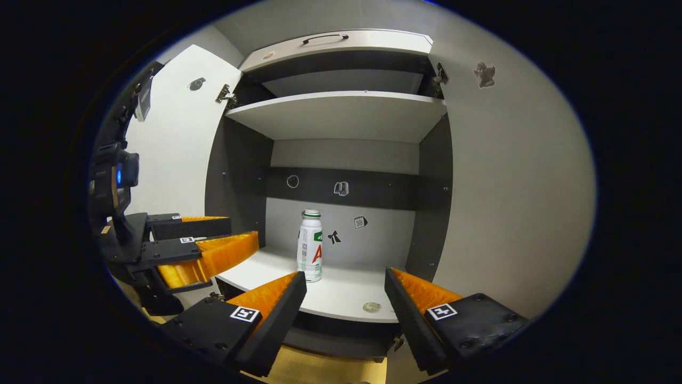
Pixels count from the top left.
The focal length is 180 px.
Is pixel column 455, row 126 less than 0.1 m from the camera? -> No.
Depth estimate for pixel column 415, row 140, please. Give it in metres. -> 0.426 m.
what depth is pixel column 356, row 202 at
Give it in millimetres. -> 485 mm.
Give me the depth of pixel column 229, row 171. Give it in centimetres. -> 36.1 cm.
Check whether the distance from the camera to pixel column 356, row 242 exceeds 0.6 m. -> No.
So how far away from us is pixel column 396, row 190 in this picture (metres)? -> 0.466 m.
